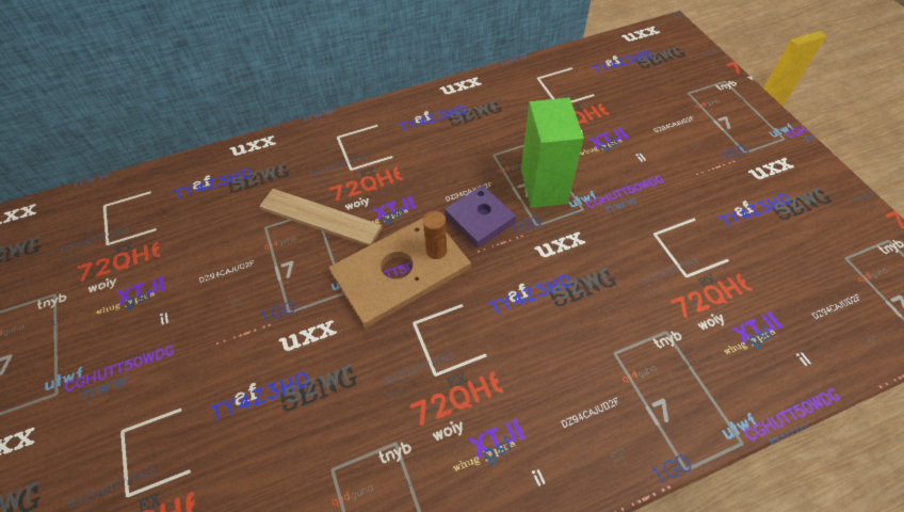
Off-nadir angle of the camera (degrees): 33 degrees
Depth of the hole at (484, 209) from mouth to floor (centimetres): 1.2 cm
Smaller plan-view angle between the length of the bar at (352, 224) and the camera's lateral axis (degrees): 23 degrees
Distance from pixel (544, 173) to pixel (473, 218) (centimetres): 9.5 cm
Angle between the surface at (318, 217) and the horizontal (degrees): 0 degrees
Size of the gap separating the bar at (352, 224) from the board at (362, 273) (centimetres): 0.4 cm
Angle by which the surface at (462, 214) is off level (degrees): 1 degree
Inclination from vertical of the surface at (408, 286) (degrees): 89 degrees
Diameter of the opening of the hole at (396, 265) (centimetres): 3.6 cm
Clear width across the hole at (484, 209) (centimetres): 1.7 cm
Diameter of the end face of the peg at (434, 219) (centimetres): 2.4 cm
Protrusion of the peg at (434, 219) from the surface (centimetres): 5.8 cm
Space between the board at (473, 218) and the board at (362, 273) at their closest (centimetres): 1.5 cm
